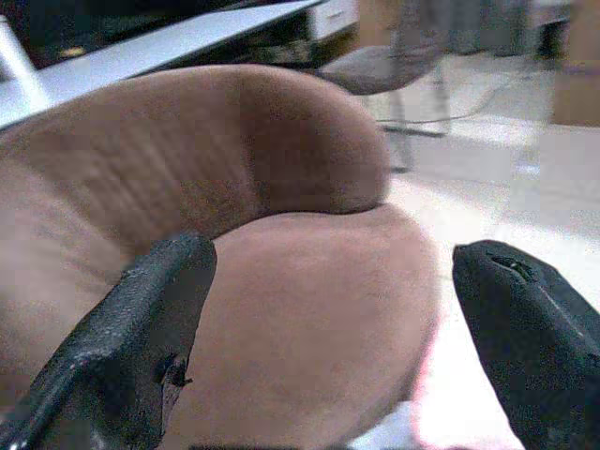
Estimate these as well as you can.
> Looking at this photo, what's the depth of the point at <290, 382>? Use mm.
About 540 millimetres.
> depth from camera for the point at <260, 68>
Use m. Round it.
The camera is 0.88 metres from the point at <260, 68>.
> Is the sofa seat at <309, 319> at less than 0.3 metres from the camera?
No
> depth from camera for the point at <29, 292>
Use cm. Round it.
Roughly 58 centimetres from the viewpoint.
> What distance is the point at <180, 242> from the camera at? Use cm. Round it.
Estimated at 9 centimetres.
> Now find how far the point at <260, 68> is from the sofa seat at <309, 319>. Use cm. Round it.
Just about 58 centimetres.
